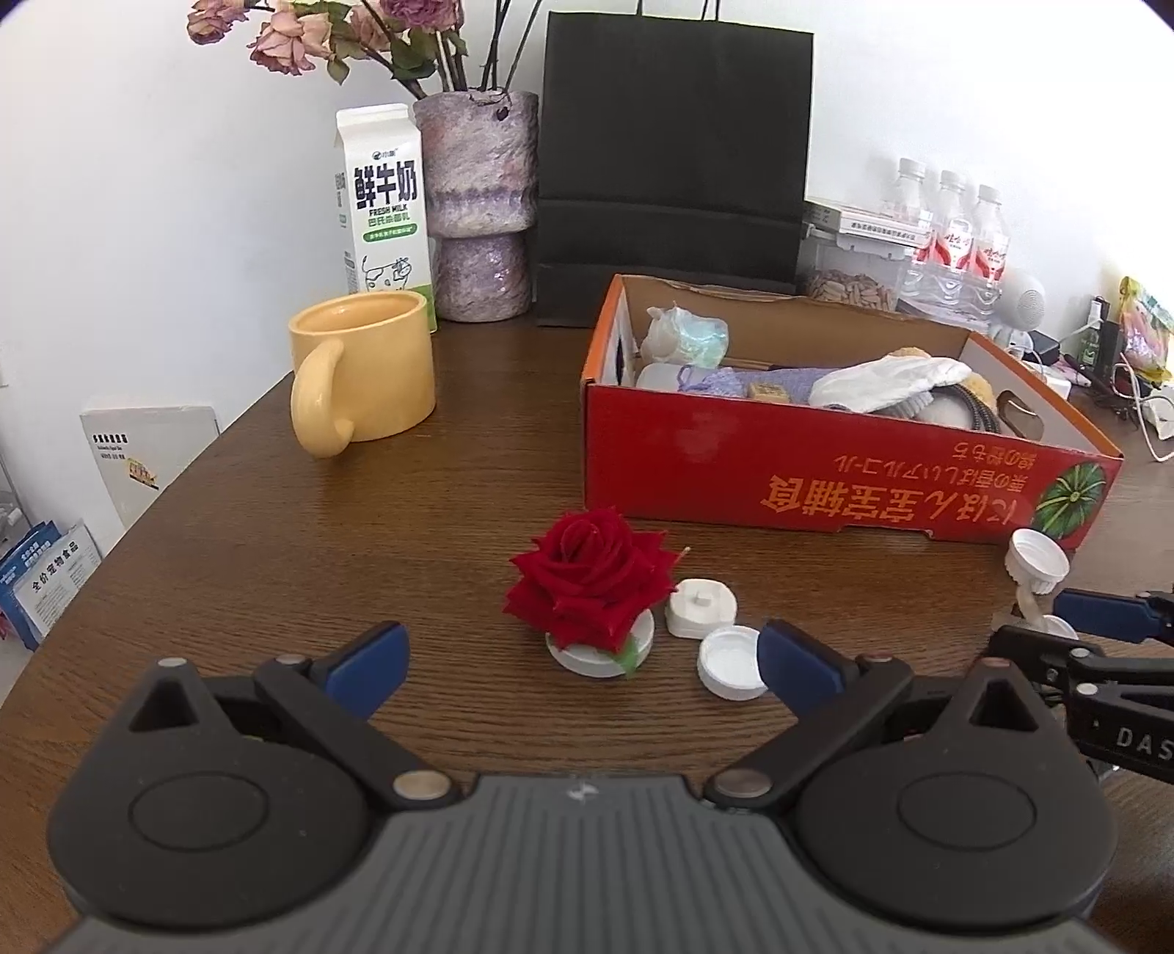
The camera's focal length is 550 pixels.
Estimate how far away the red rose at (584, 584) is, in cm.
19.2
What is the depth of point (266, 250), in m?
0.600
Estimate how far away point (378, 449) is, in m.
0.328
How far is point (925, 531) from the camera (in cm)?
25.4
